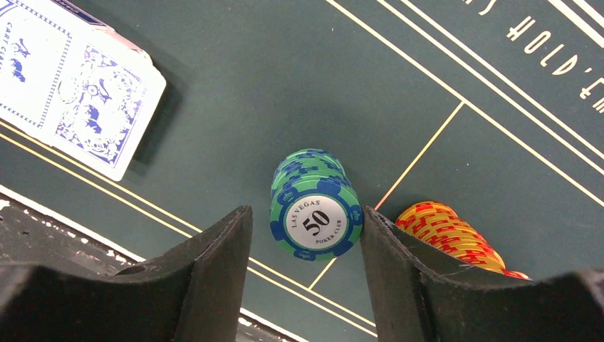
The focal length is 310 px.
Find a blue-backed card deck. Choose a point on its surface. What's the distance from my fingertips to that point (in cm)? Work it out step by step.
Where the fingertips would meet: pixel (303, 230), depth: about 14.8 cm
Blue-backed card deck: pixel (78, 92), depth: about 14.8 cm
Ahead = object depth - fingertip depth = 14.8 - 14.8 = 0.0 cm
Right of the fingertips: about -10.9 cm
Down from the fingertips: about -6.6 cm
Straight-line distance = sqrt(ahead^2 + right^2 + down^2) = sqrt(0.0^2 + (-10.9)^2 + (-6.6)^2) = 12.7 cm
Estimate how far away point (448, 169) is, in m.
0.18
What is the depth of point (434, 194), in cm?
18.2
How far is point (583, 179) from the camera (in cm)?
17.5
